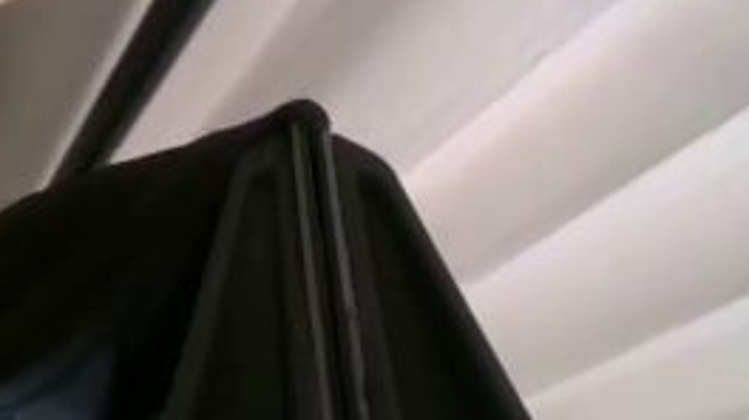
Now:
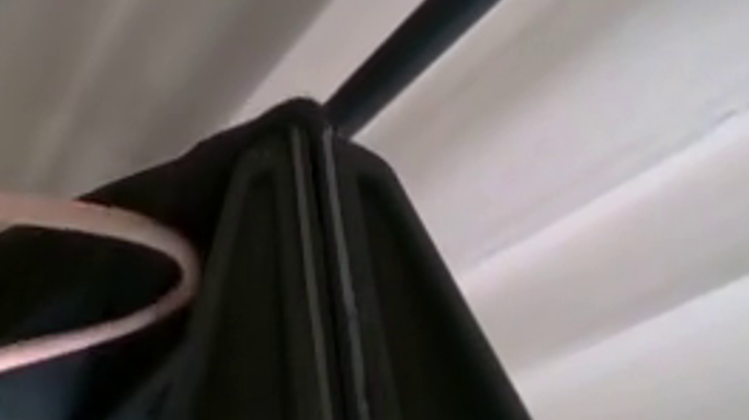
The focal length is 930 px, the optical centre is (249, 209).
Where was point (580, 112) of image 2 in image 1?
[409, 66]
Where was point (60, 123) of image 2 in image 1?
out of view
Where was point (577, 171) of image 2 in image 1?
[416, 124]
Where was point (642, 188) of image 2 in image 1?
[482, 133]
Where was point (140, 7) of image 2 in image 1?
out of view
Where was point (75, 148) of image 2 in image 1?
out of view
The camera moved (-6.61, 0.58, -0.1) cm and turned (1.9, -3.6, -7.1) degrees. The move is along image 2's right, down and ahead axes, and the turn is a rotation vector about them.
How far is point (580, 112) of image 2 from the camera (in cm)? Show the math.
In image 1: (409, 66)
Lens distortion: small
Without the rotation = (409, 66) rotated by (-1.9, 3.6, 7.1) degrees = (484, 120)
Disparity in x = 484 - 580 = -96 px
Pixels from centre = 484 - 249 = 235 px
Depth = (focal length * move right - pixels from centre * move ahead) / disparity = (930 * (-6.61) - 235 * (-0.1)) / (-96) = (-6147.3 - (-23.5)) / (-96) = -6123.8 / (-96) = 63.8 cm
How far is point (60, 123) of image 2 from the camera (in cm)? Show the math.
In image 1: out of view, so can't triangulate
Depth ≈ 88.2 cm
